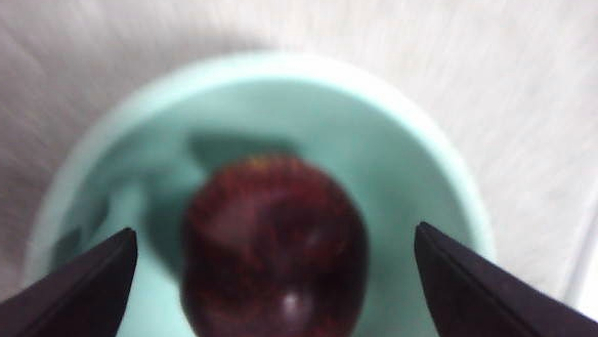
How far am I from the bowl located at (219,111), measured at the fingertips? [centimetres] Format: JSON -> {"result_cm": 4.7}
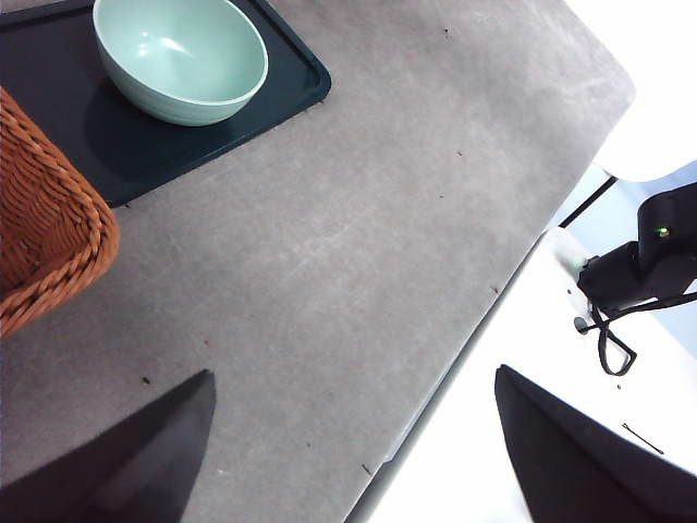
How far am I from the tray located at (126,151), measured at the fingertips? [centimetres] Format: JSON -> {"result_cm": 31.0}
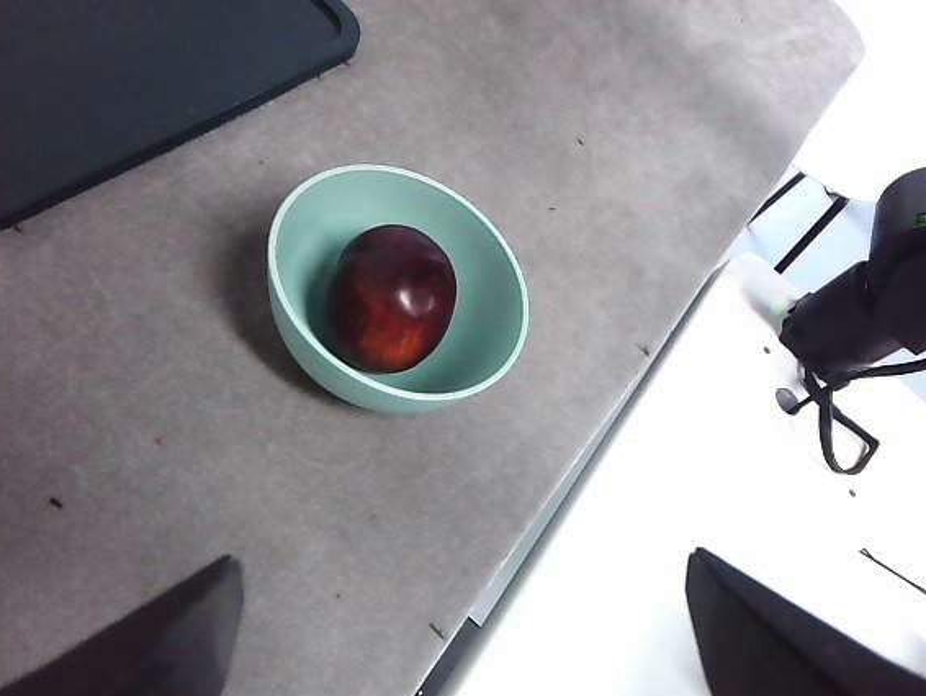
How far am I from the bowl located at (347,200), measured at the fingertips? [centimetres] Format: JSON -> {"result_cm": 27.1}
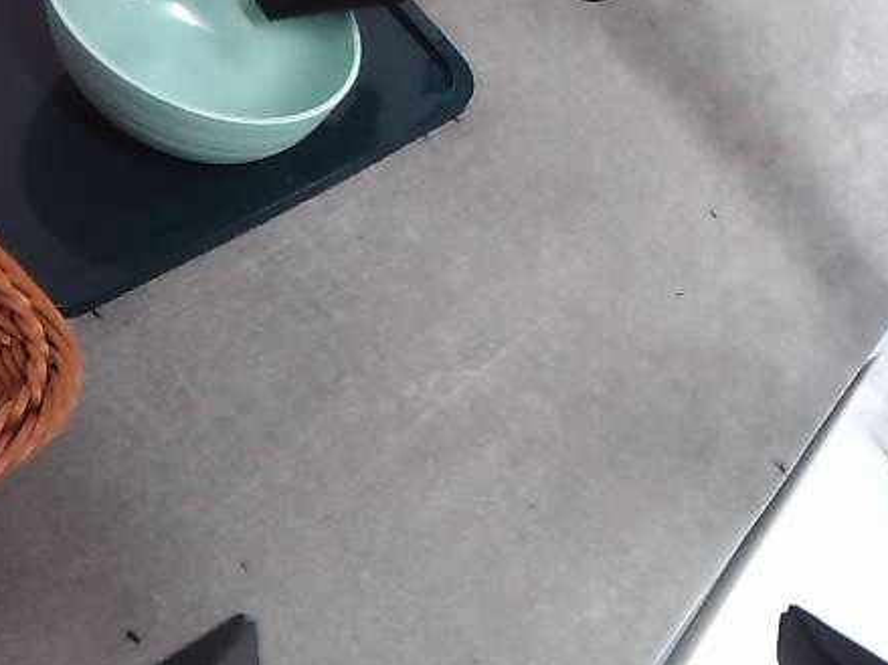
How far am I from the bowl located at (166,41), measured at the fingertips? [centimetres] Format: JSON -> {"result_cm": 37.9}
